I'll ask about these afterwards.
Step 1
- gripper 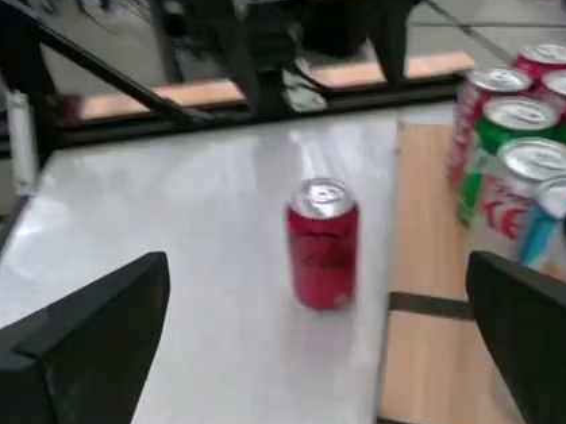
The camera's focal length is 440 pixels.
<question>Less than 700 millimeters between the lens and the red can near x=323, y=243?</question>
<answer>yep</answer>
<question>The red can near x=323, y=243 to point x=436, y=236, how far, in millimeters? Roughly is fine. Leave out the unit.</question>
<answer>137</answer>
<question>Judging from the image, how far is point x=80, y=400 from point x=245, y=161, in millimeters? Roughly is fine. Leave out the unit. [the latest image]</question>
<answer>587</answer>
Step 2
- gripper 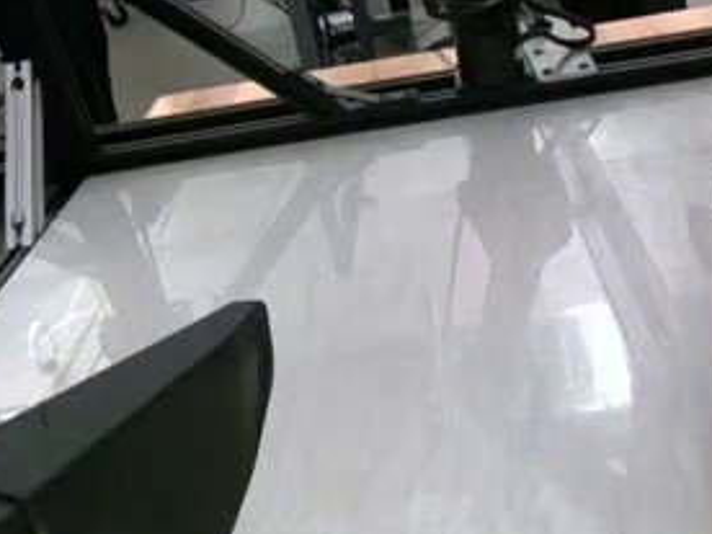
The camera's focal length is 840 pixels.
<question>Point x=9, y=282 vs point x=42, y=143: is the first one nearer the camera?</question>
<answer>yep</answer>
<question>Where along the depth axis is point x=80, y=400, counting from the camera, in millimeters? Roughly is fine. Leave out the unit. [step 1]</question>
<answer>69</answer>
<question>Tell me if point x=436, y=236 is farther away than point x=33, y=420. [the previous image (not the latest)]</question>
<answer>yep</answer>
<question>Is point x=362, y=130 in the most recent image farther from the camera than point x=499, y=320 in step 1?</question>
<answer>yep</answer>
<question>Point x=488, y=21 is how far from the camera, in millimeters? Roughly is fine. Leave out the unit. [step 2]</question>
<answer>663</answer>
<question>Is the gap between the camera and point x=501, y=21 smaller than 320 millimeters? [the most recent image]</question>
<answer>nope</answer>
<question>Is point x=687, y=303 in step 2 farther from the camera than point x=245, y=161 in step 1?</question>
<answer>nope</answer>
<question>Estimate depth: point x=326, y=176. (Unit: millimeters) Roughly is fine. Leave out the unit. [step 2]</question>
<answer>658</answer>
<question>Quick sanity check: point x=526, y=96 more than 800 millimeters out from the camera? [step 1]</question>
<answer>nope</answer>
